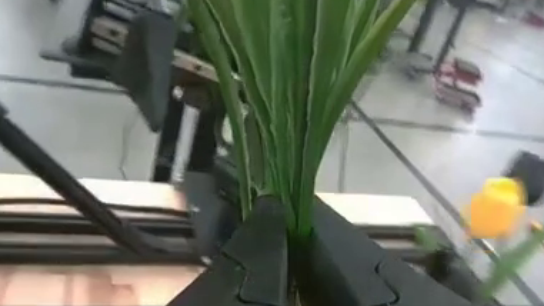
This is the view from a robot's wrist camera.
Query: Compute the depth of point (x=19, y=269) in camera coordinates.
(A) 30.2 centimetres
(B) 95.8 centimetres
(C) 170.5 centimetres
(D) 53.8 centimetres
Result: D
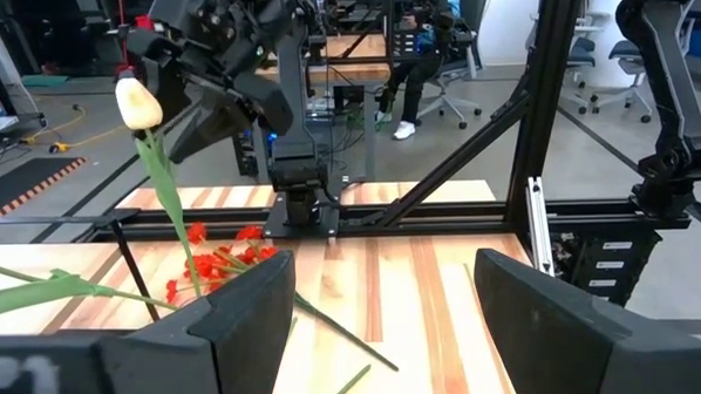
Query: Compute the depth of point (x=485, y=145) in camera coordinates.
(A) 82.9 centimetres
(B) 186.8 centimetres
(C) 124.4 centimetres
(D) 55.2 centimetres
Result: D
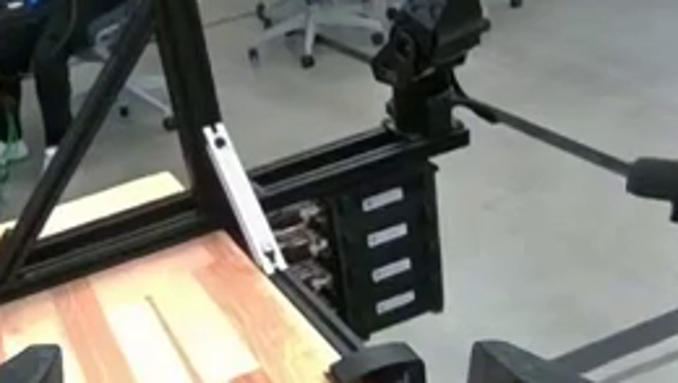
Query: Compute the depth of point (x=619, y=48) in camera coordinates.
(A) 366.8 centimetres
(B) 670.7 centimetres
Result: A
